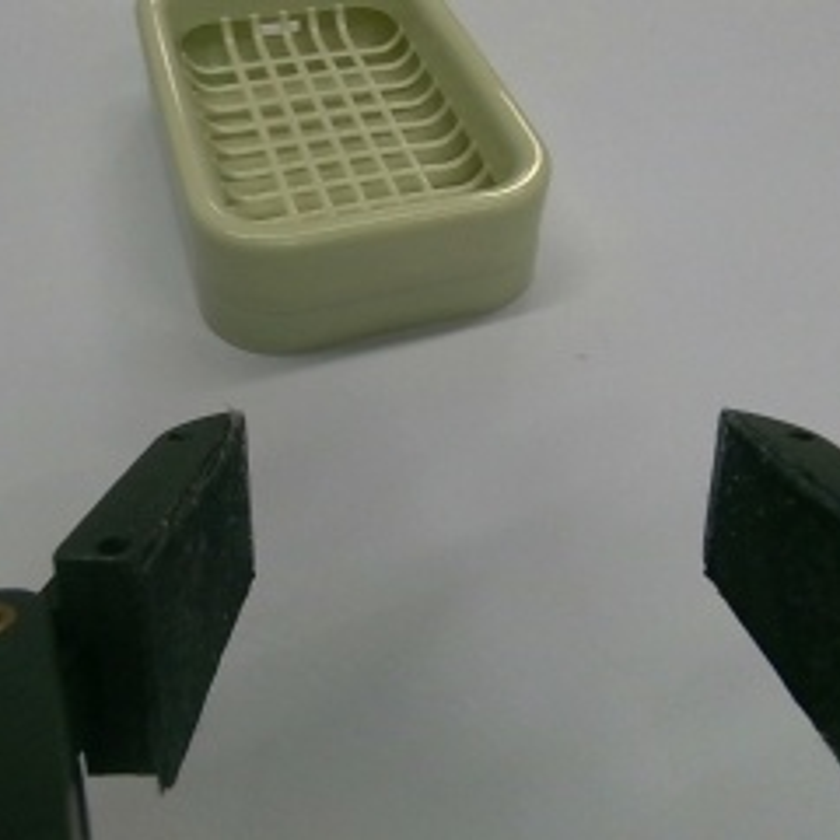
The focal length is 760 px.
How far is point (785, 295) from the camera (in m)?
0.200
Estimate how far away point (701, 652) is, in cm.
14.4
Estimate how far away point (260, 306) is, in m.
0.170
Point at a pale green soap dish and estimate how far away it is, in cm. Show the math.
Location: (358, 155)
Edge pixels: (180, 184), (519, 112)
Size in pixels = √((519 - 180)² + (184 - 112)²) = 347 px
Real size ≈ 8.3 cm
Depth = focal length × real size / size in pixels = 760 × 8.3 / 347 = 18.2 cm
